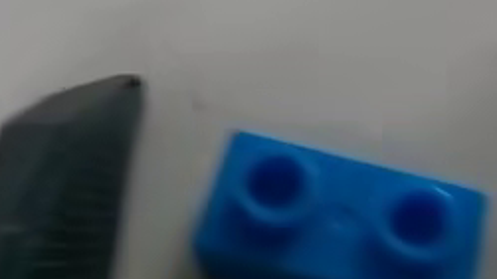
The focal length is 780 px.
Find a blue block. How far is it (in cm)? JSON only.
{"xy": [307, 224], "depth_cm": 8.5}
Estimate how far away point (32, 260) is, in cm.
6.5
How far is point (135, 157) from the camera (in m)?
0.099
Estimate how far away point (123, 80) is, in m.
0.101
